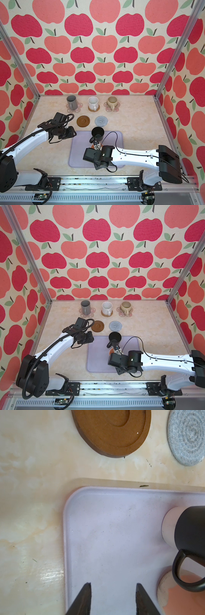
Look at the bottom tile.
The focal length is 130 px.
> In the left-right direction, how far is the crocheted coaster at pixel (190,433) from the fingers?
Right: 13.5 centimeters.
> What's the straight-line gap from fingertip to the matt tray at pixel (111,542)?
9.9 centimeters.
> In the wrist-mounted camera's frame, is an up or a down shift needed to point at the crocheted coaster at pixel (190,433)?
Up.
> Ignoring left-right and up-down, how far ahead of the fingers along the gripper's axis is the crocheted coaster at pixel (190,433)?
19.4 centimeters.
